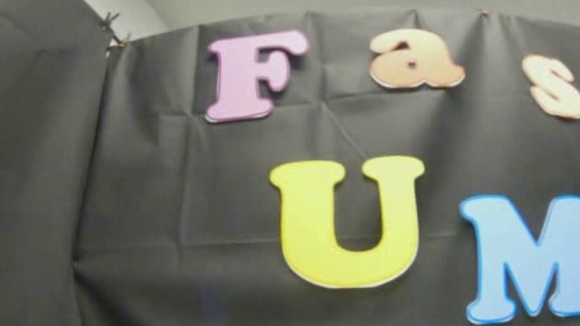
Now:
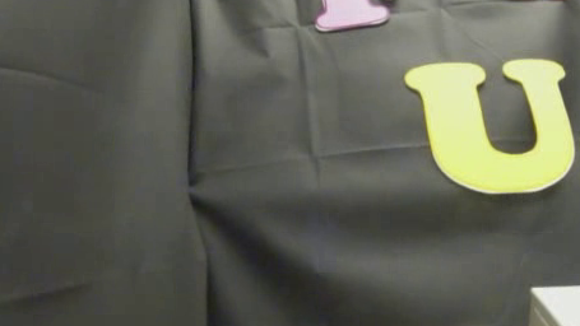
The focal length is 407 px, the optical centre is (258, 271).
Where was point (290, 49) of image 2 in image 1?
[178, 138]
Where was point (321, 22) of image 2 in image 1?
[210, 113]
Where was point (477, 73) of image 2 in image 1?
[337, 171]
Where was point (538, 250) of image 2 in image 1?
out of view
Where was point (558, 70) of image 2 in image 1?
[419, 167]
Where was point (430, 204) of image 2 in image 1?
[278, 293]
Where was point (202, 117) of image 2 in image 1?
[92, 197]
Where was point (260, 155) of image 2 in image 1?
[134, 238]
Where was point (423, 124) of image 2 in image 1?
[279, 221]
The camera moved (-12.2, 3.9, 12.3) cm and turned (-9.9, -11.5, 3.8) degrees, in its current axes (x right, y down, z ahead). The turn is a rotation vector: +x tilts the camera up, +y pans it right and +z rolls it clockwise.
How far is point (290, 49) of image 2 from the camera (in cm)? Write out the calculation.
In image 1: (178, 138)
Lens distortion: too large to triangulate
Estimated depth ≈ 84.8 cm
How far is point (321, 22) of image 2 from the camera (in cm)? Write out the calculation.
In image 1: (210, 113)
Lens distortion: too large to triangulate
Estimated depth ≈ 82.6 cm
